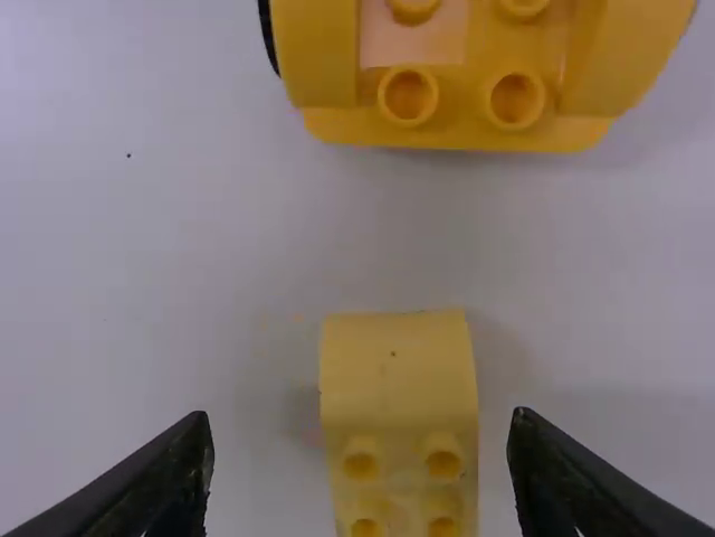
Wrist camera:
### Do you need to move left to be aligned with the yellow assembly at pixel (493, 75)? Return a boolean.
False

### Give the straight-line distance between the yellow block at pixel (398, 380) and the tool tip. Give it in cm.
~2.0 cm

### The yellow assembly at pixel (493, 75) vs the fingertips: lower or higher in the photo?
Higher

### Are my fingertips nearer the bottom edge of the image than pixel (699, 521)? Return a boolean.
False

